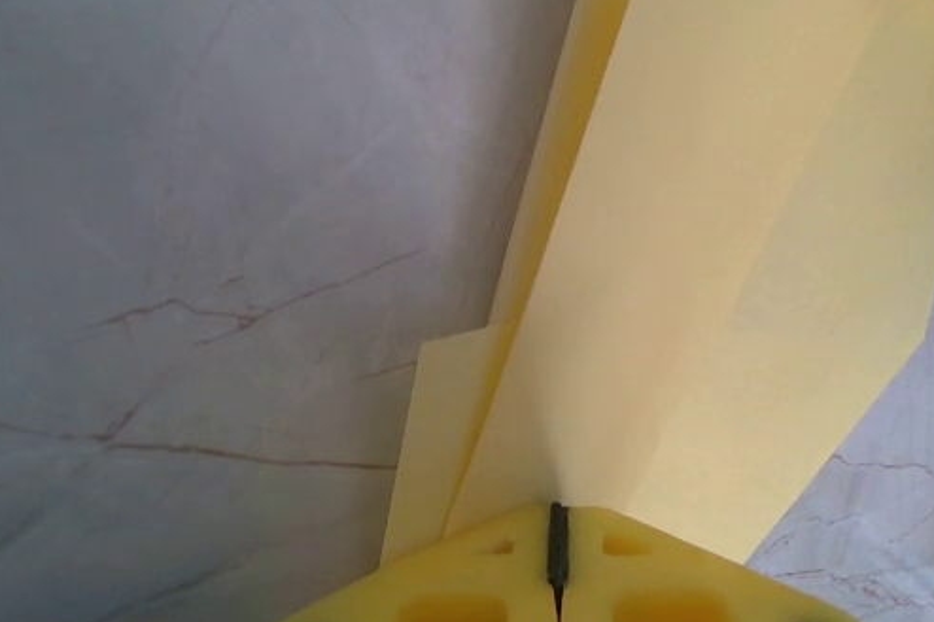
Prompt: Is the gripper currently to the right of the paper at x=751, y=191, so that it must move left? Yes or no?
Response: No

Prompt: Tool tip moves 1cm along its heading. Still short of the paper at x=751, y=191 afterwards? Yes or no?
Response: Yes

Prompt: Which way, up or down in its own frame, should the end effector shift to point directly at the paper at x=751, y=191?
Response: Up

